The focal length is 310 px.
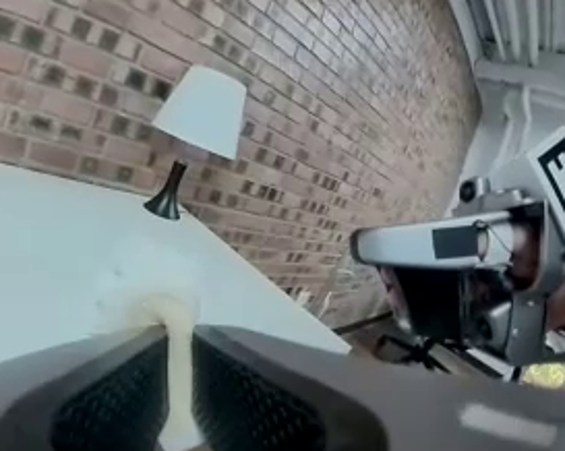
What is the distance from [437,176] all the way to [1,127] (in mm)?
2909

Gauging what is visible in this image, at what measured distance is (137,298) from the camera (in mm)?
112

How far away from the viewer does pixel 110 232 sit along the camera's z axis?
1.628 ft

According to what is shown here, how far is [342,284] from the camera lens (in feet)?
6.672

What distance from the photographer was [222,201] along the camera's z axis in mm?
1021

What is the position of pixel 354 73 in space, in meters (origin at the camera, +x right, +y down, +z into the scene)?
(0.327, -0.606, 1.253)

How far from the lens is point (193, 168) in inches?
34.52

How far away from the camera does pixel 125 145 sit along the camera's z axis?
2.267ft

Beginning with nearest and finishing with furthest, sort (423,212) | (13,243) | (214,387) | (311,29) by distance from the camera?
(214,387) < (13,243) < (311,29) < (423,212)

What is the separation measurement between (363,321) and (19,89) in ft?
9.210

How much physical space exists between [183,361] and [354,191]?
160.2cm

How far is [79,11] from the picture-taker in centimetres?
46.8

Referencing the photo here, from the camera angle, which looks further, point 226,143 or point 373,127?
point 373,127

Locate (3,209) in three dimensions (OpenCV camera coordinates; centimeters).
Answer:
(-41.7, -0.9, 35.2)

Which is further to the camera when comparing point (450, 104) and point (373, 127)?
point (450, 104)

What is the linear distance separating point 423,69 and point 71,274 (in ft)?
6.584

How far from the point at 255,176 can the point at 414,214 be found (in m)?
1.875

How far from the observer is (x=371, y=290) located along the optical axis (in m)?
2.534

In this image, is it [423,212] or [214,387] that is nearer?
[214,387]

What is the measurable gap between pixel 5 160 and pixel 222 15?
675 millimetres

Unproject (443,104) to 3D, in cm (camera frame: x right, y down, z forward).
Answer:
(118.3, -79.7, 217.7)

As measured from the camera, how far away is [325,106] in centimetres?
119.8

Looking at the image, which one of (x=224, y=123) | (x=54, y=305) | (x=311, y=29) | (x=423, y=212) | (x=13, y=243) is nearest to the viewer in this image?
(x=54, y=305)
